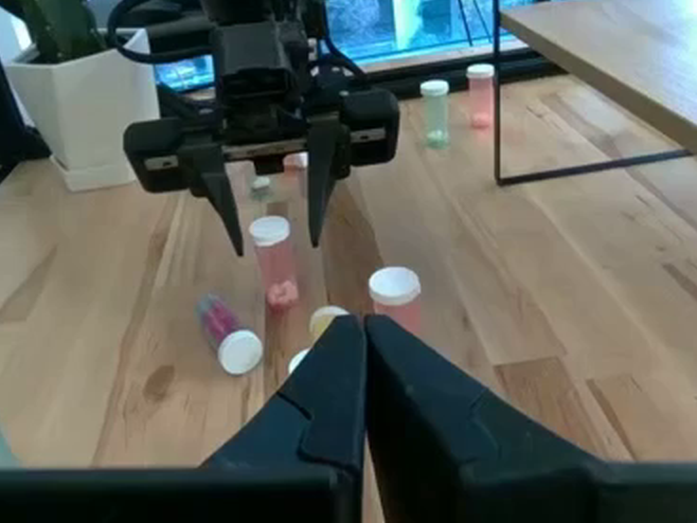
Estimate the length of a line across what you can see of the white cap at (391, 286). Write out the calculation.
Actual size ≈ 2.6 cm
Edges: (370, 286), (419, 286)
Apparent size = 419 - 370 = 49 px
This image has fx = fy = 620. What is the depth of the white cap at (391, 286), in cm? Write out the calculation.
Depth = focal length × actual size / apparent size = 620 × 2.6 / 49 = 32.9 cm
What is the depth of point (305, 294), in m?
0.435
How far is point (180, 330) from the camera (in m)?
0.421
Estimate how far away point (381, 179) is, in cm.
57.5
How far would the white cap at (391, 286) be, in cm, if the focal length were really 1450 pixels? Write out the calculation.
Depth = focal length × actual size / apparent size = 1450 × 2.6 / 49 = 76.9 cm
